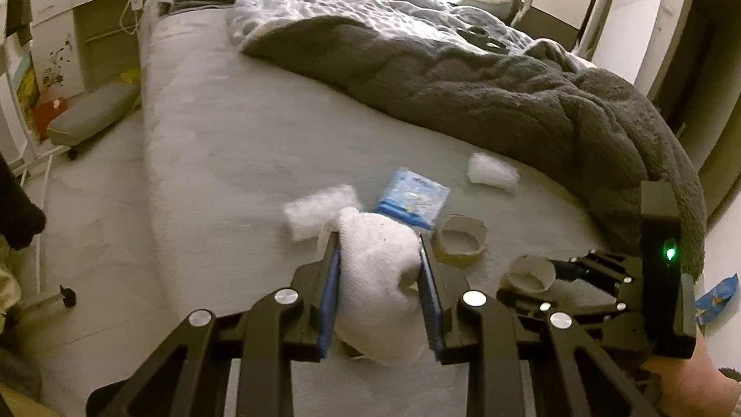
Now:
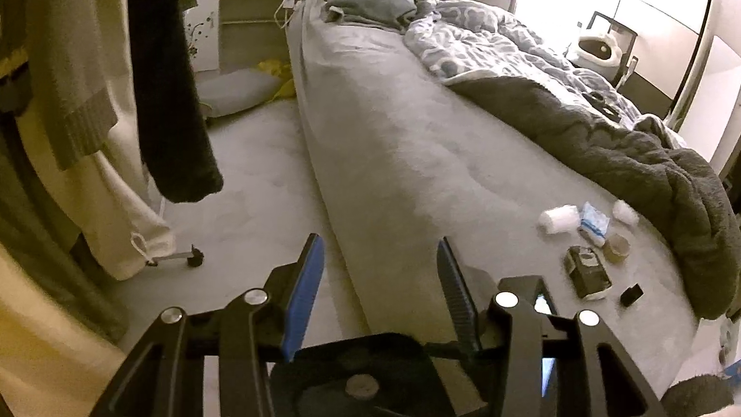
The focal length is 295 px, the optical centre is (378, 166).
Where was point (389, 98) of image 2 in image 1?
[164, 86]
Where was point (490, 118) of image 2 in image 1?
[283, 77]
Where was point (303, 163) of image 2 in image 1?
hidden
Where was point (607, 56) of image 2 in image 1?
out of view
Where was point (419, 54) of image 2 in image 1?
[230, 24]
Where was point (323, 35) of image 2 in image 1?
[153, 31]
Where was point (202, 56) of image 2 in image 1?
[68, 82]
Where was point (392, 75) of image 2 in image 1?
[183, 57]
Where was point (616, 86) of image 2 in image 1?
[510, 22]
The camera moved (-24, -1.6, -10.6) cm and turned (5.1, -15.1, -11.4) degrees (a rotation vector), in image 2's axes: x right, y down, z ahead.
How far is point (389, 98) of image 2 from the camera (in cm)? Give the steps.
Same point in image 1: (164, 86)
Lens distortion: too large to triangulate
Estimated depth: about 58.3 cm
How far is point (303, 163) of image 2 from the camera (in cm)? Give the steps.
Same point in image 1: hidden, so can't triangulate
Estimated depth: about 101.4 cm
